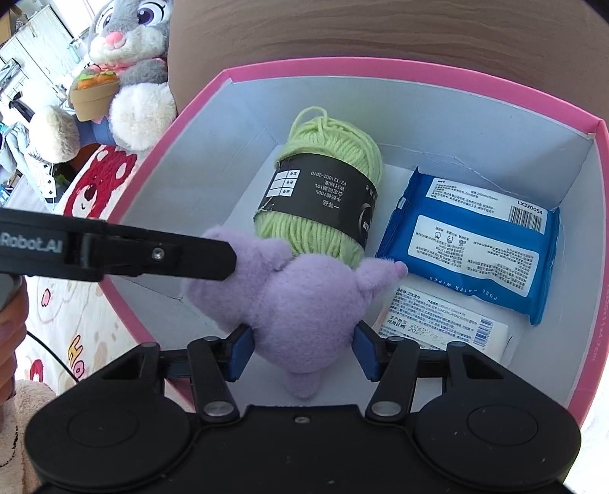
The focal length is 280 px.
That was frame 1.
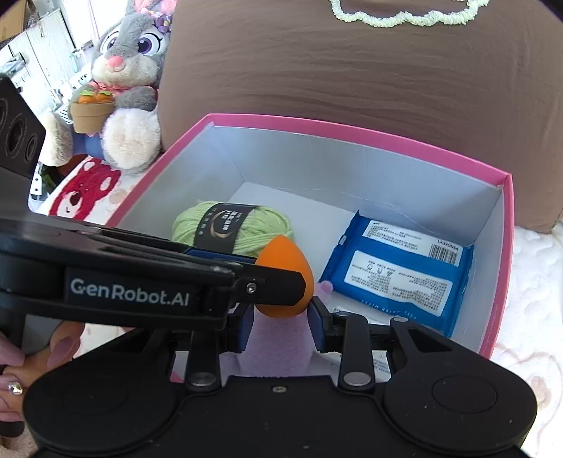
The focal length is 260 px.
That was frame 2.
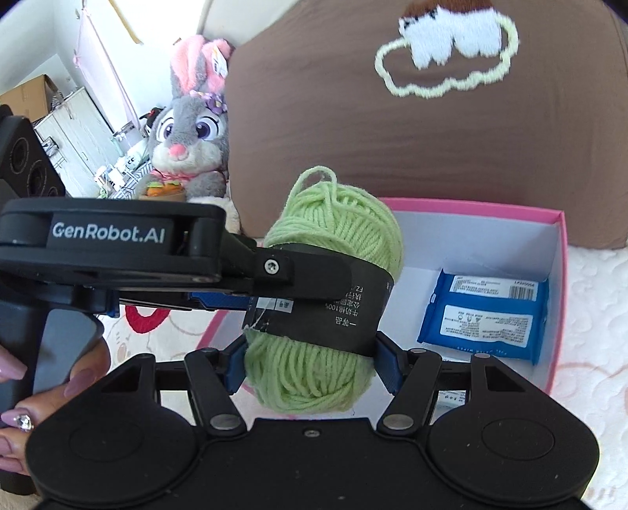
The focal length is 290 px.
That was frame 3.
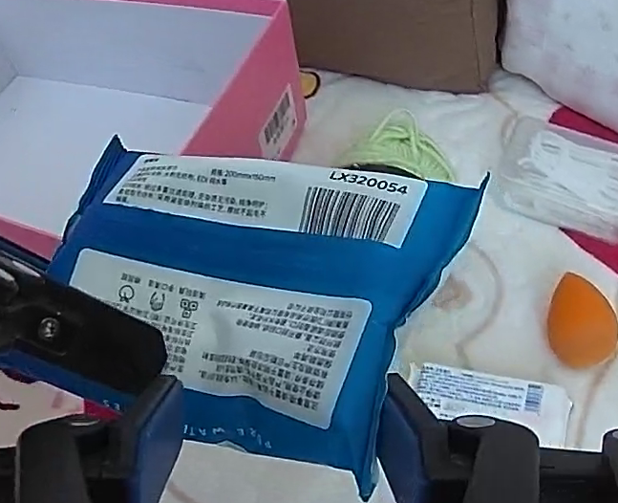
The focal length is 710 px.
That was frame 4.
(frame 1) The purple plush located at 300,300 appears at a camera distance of 125 millimeters.
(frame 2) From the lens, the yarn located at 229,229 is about 201 millimeters away.
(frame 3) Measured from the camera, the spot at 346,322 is 109 millimeters away.
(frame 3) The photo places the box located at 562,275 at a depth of 139 millimeters.
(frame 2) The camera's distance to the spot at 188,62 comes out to 304 millimeters.
